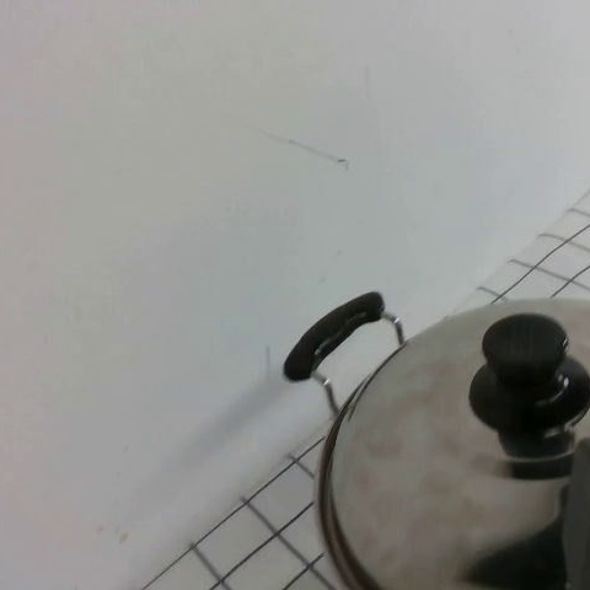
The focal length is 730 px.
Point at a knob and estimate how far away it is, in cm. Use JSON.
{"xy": [525, 347], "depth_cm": 33.0}
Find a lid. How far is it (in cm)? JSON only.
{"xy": [451, 455], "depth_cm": 34.4}
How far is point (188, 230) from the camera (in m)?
0.468
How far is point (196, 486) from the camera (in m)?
0.533
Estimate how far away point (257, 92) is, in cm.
47.1
